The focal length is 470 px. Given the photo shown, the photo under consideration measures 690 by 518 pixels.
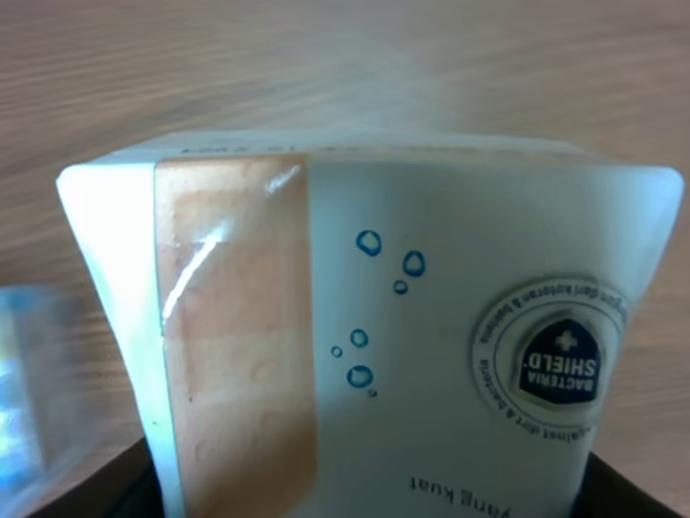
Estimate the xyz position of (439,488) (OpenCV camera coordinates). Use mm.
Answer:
(14, 34, 69)

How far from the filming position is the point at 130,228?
0.215 feet

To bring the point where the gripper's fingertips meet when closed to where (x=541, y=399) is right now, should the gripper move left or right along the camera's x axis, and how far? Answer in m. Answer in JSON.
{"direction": "right", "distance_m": 0.025}

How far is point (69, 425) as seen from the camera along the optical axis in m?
0.296

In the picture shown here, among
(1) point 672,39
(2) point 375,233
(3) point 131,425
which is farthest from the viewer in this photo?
(3) point 131,425

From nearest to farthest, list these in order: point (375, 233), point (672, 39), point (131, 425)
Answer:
1. point (375, 233)
2. point (672, 39)
3. point (131, 425)

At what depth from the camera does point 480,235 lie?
6.0 centimetres

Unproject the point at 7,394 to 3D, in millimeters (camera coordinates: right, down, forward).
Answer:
(-189, 76, 264)

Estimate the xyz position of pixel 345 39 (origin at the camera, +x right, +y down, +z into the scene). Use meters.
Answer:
(0.001, -0.125, 0.263)

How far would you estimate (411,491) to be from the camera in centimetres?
7.0

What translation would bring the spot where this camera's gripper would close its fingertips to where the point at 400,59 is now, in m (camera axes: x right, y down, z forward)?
(0.030, -0.147, 0.168)

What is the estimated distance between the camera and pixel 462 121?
0.865 feet

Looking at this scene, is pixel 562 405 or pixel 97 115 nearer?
pixel 562 405

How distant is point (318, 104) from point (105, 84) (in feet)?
0.417

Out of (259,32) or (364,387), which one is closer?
(364,387)

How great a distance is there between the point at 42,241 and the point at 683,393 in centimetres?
40.0

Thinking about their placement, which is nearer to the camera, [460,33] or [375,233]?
[375,233]

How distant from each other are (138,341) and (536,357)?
5.7 centimetres

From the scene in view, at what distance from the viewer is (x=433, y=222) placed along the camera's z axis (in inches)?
2.39

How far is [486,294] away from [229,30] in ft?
0.856

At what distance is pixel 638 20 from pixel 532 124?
79mm

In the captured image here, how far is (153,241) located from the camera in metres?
0.065

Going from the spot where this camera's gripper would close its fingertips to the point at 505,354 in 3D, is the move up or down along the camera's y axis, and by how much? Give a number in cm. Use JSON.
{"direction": "up", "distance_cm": 2.1}

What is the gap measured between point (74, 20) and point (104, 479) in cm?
29.7

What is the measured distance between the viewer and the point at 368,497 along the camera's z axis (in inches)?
2.81

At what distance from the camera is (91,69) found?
0.905 feet

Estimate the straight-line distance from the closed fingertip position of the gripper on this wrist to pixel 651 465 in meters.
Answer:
0.277
